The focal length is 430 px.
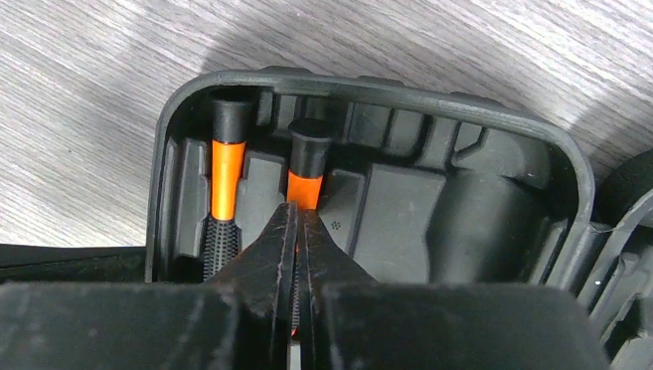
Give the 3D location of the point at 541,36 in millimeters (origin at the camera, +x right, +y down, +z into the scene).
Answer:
(72, -50, 144)

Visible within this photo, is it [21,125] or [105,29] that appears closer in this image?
[105,29]

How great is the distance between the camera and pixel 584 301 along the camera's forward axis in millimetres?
148

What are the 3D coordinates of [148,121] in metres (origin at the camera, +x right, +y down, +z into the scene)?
(-0.075, -0.027, 0.176)

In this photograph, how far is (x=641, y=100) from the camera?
150 mm

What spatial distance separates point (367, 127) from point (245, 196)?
0.165 feet

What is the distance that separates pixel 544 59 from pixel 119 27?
6.13 inches

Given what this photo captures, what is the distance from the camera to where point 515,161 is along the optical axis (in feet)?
0.511

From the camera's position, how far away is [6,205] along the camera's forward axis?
0.206 meters

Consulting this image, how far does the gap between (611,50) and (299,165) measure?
11.0cm

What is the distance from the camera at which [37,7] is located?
16.0cm

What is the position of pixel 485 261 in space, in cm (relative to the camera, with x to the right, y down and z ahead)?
(5.9, 2.8, 16.4)

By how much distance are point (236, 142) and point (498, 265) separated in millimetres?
105

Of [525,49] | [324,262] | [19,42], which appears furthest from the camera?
[19,42]

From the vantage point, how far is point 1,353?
0.099 feet

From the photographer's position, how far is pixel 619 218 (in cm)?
13.5

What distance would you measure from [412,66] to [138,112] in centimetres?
11.2

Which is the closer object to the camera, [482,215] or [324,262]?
[324,262]

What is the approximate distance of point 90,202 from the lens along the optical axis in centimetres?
19.8

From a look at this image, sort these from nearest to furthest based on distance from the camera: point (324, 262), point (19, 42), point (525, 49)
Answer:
1. point (324, 262)
2. point (525, 49)
3. point (19, 42)

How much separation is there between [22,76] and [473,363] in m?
0.208

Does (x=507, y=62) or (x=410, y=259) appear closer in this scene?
(x=507, y=62)

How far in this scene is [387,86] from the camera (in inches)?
5.08
